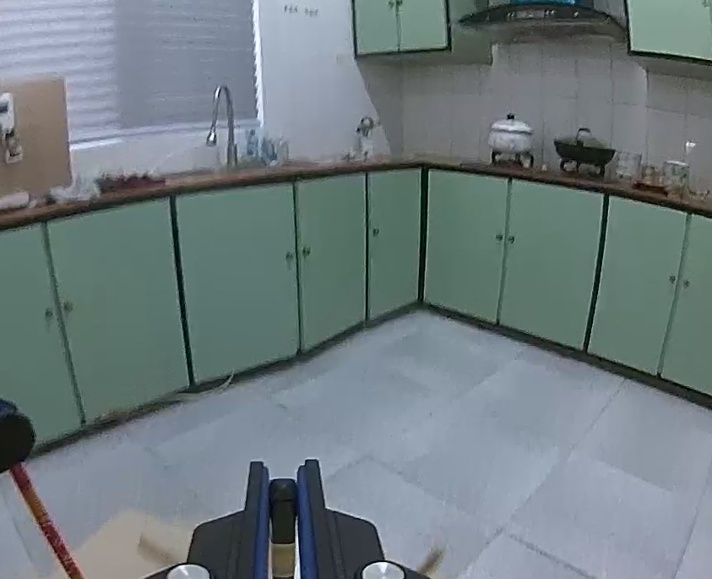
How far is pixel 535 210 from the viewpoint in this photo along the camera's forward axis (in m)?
2.189

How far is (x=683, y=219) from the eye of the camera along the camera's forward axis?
1.720m

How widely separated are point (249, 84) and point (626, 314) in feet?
6.511

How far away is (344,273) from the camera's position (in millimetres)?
2234

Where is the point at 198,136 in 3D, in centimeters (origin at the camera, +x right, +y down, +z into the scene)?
(-68.1, -69.7, 218.1)

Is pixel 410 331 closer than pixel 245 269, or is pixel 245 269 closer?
pixel 245 269

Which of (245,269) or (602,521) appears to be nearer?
(602,521)

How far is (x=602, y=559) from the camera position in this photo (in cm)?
107.9

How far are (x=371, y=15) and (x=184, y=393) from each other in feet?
7.242

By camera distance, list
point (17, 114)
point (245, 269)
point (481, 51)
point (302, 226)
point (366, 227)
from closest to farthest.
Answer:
point (17, 114) → point (245, 269) → point (302, 226) → point (366, 227) → point (481, 51)

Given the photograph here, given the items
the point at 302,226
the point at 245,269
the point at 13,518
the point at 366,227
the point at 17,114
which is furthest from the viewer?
the point at 366,227

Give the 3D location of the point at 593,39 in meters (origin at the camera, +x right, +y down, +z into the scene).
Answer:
(1.241, -1.282, 2.229)

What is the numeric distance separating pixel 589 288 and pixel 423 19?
154.1cm

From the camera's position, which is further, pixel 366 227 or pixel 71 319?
pixel 366 227

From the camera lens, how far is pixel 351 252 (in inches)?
88.54

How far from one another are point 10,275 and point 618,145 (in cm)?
262.2

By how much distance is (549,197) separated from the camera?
2.123 metres

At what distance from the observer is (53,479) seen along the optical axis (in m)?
1.287

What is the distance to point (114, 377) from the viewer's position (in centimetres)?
154.6

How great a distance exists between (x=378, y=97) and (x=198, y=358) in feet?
6.499

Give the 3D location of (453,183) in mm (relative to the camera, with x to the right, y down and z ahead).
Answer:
(475, -512, 2452)

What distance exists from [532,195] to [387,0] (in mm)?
1329

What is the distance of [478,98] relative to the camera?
109.78 inches
